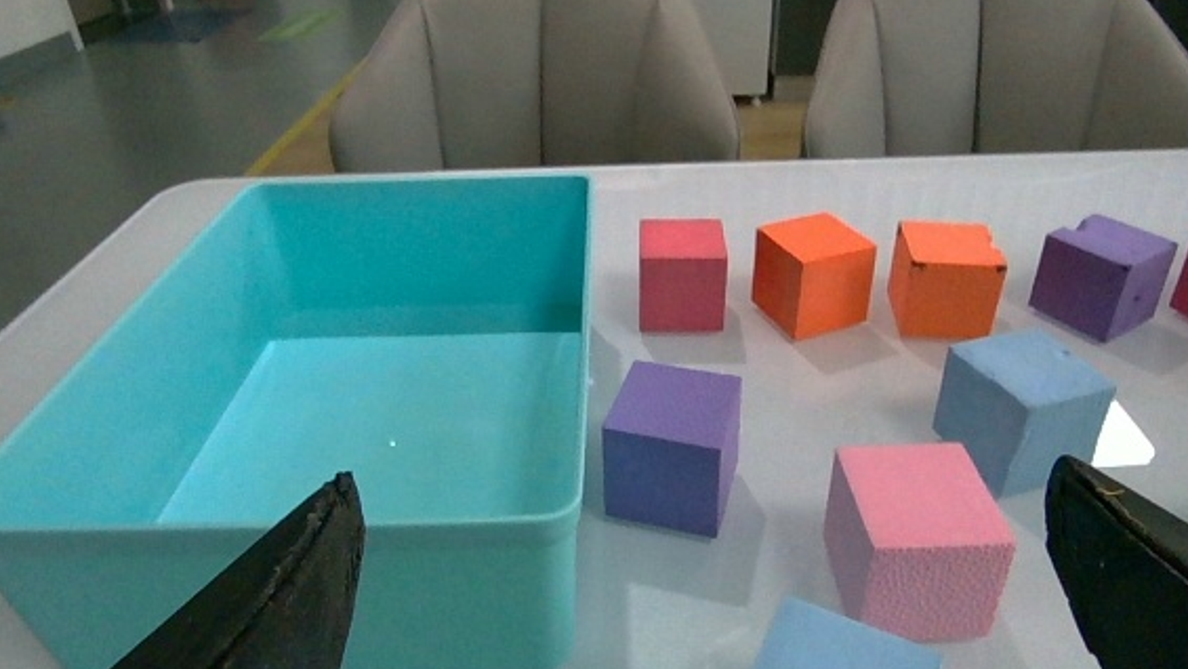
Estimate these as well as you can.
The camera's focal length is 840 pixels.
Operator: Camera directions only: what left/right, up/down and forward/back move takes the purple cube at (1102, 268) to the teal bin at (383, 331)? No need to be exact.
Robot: left 19 inches, then down 2 inches, then forward 2 inches
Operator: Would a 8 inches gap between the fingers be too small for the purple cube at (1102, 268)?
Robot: nope
